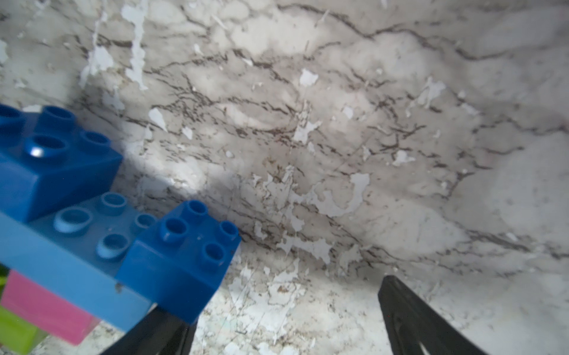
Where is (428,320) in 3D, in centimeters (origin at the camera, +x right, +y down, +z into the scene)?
(4.9, 4.7, 6.9)

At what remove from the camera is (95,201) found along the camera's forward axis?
80 mm

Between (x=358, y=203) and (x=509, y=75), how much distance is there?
0.07 metres

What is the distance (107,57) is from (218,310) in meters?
0.12

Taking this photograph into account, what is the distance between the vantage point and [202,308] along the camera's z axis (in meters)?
0.07

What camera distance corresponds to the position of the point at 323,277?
10.1 centimetres

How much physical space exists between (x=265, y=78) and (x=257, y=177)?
3.8 centimetres

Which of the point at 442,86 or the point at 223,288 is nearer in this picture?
the point at 442,86

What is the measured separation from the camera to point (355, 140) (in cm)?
8.4

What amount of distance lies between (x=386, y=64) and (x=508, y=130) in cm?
5.6

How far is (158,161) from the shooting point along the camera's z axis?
0.296ft

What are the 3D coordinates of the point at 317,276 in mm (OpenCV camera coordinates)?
(16, 47, 101)

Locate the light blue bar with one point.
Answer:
(61,271)

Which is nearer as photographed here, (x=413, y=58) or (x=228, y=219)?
(x=413, y=58)

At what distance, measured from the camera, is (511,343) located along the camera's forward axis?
0.11m

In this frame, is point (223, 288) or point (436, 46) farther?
point (223, 288)

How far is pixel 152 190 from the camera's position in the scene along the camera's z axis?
0.308 ft

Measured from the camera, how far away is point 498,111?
0.258ft
